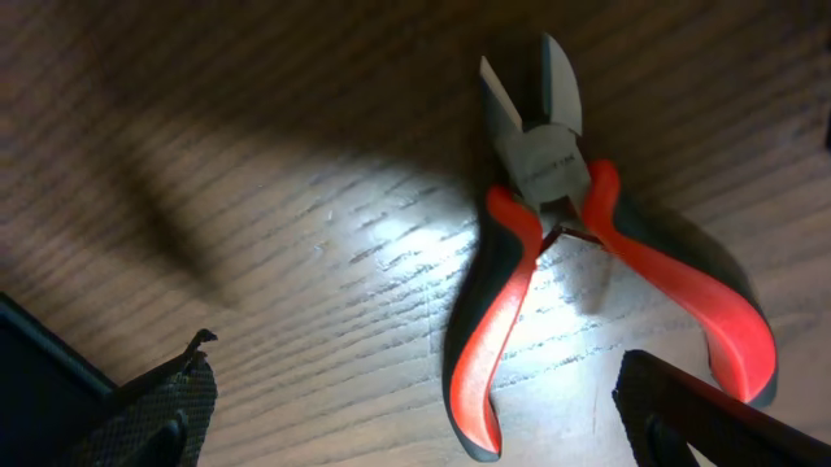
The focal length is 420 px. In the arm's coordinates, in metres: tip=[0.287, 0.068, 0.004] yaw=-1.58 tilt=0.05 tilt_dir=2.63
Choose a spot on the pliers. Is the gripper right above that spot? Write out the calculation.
Pliers: at (558, 234)
Spot straight below the gripper: (413, 329)
Error right in the image ≈ 0.033 m
Error up in the image ≈ 0.031 m
Image right, in the arm's axes = (cos(yaw), sin(yaw)) = (cos(-1.58), sin(-1.58)) = (-0.009, -1.000)
Image up, in the arm's axes = (-sin(yaw), cos(yaw)) = (1.000, -0.009)
Move = error right × image right + error up × image up = 0.033 × (-0.009, -1.000) + 0.031 × (1.000, -0.009) = (0.031, -0.033) m
New position = tip + move = (0.287, 0.068) + (0.031, -0.033) = (0.318, 0.035) m
Length of the move = √(0.031² + (-0.033)²) = 0.045 m
Lined up (within 0.02 m)? 0.045 ≥ 0.02, so no
